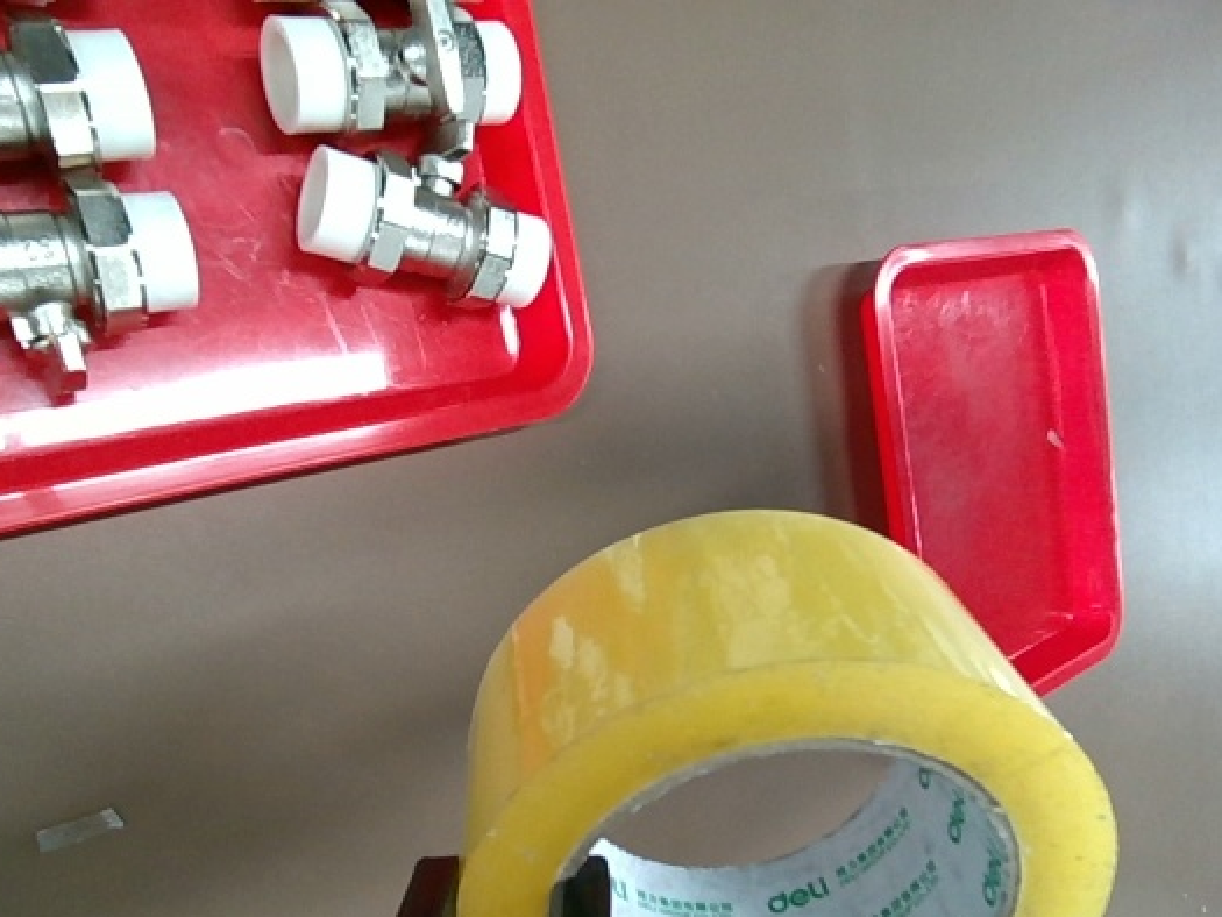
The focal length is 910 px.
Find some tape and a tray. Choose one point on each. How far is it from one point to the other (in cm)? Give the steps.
Tape: at (729, 638), depth ≈ 13.5 cm
Tray: at (299, 371), depth ≈ 38.7 cm
Offset in the image plane ≈ 16.9 cm
Depth offset = 38.7 − 13.5 = 25.2 cm
Distance = √(offset in the image plane² + depth offset²) = √(16.9² + 25.2²) = 30.3 cm
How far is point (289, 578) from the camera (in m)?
0.391
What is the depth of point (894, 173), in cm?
60.3
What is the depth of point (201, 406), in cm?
36.6
